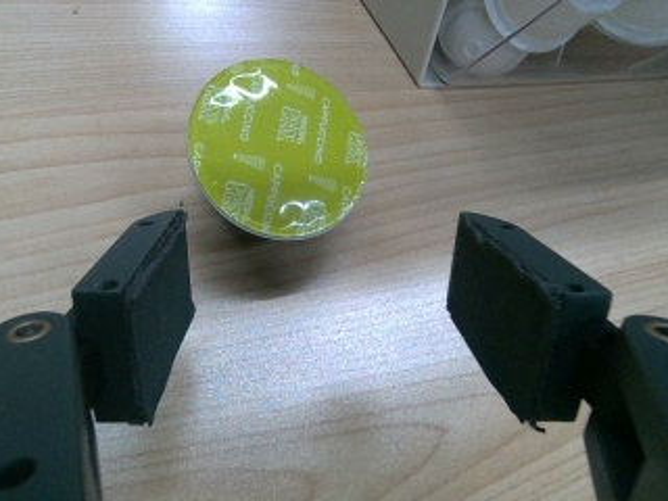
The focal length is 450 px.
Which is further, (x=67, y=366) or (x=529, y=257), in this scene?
(x=529, y=257)

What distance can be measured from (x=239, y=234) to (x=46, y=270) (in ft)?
0.192

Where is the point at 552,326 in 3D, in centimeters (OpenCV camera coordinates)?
(3.5, 1.2, 7.6)

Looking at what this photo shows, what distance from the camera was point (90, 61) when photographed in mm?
177

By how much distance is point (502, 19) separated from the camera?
185 mm

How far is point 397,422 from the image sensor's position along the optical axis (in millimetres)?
128

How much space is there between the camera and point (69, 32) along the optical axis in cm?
18.3

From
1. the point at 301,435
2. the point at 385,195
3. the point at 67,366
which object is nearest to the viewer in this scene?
the point at 67,366

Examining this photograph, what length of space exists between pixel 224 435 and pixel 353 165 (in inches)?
3.26

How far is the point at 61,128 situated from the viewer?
15.4 centimetres

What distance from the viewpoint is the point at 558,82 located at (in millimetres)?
251

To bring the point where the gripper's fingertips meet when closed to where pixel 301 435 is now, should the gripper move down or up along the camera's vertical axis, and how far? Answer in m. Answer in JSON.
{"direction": "down", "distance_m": 0.047}

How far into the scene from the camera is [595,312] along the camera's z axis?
7.5cm

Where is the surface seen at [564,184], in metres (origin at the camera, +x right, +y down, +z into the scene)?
(0.099, -0.029, 0.205)

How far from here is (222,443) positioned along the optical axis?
0.371ft

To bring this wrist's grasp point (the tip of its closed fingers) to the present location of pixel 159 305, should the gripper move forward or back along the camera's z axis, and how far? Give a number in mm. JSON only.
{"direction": "back", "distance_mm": 31}

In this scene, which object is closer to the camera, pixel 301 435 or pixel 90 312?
pixel 90 312

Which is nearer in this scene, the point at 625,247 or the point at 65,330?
the point at 65,330

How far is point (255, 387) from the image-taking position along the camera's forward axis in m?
0.123

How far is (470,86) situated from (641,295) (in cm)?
12.1

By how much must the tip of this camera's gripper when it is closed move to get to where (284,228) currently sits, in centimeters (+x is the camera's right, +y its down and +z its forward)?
(-1.3, -0.8, 1.0)

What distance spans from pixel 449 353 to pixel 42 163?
5.81 inches

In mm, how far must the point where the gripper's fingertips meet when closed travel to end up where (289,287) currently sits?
35

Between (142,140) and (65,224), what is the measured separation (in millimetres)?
44

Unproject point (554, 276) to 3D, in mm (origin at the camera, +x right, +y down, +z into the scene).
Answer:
(37, 4, 80)

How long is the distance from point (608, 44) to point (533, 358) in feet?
0.695

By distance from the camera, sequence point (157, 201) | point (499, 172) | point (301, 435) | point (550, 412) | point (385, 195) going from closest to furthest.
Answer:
point (550, 412) < point (301, 435) < point (157, 201) < point (385, 195) < point (499, 172)
